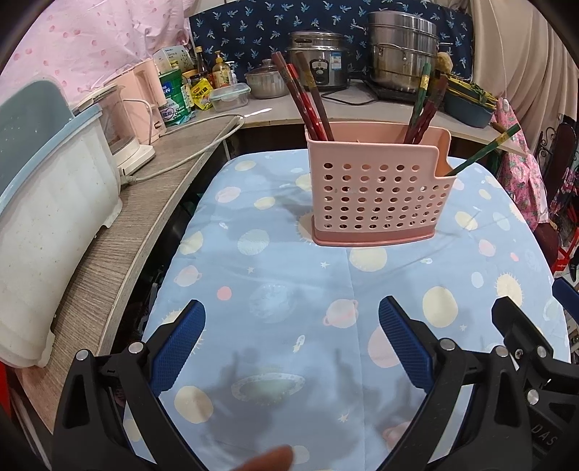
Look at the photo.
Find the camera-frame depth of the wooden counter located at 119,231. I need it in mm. 269
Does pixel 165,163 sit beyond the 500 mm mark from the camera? No.
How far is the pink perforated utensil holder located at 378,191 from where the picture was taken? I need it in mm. 226
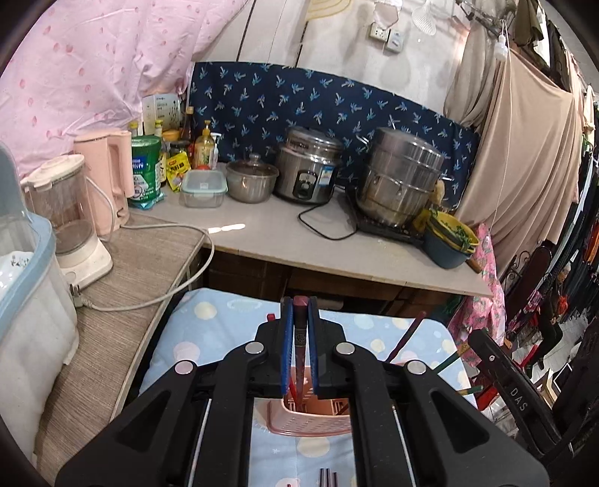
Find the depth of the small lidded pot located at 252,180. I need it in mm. 717
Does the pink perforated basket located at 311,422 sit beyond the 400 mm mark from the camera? No.
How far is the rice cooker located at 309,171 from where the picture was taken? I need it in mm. 758
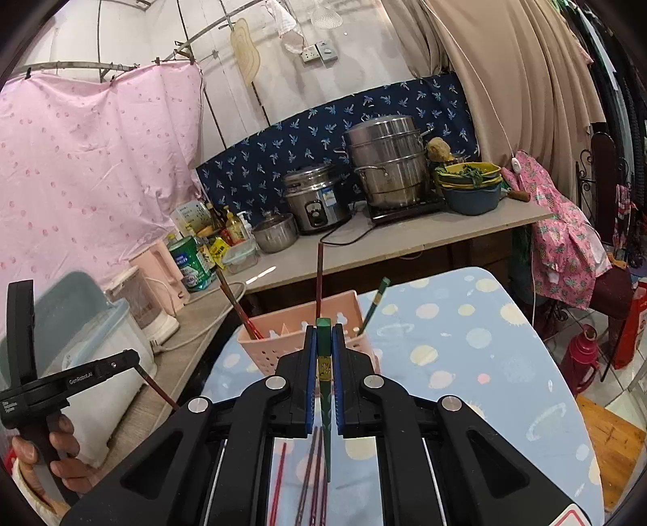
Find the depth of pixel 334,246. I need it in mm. 846
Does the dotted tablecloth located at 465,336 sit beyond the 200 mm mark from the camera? Yes.
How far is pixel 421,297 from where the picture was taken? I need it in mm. 519
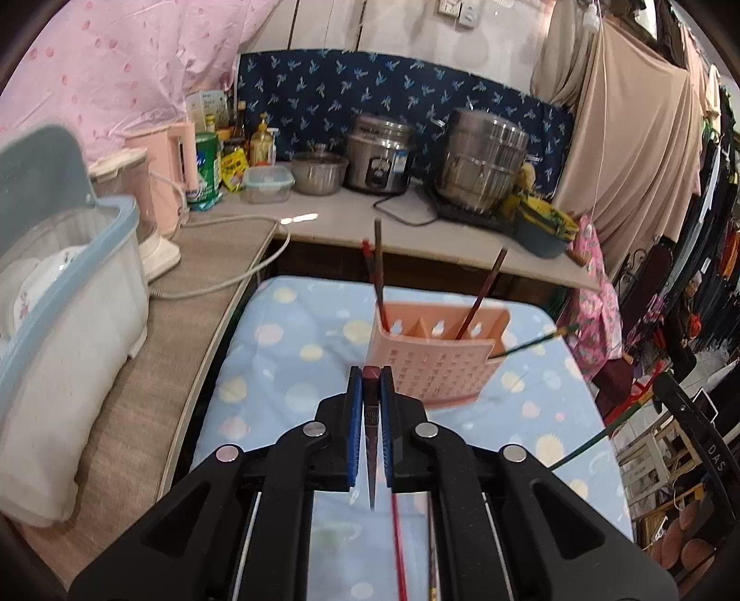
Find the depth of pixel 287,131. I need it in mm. 1010
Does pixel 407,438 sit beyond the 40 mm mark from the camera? Yes.
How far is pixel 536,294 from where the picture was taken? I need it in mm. 924
